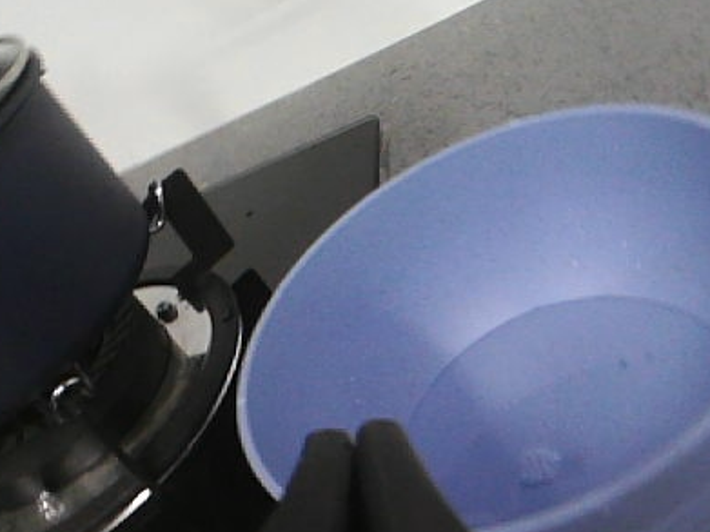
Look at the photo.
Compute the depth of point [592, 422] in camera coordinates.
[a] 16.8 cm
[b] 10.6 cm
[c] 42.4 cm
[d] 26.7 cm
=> d
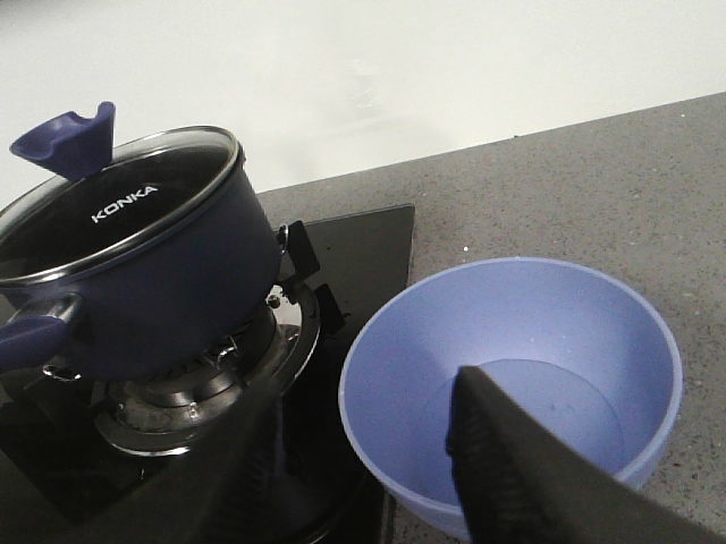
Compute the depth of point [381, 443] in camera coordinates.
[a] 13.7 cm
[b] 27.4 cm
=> b
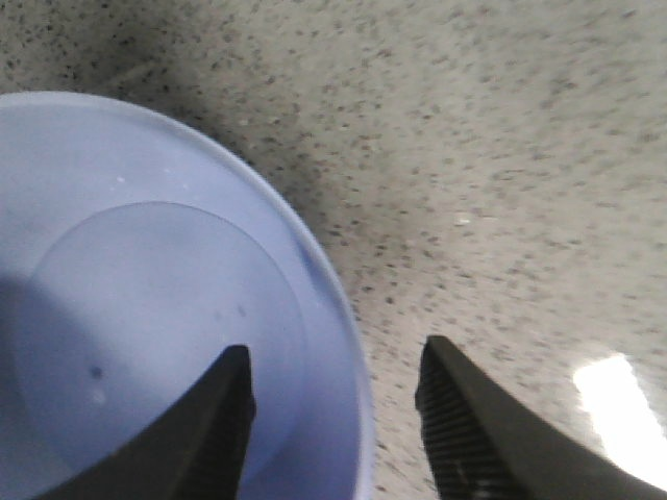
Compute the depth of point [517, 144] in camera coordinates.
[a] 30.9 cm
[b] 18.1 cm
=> b
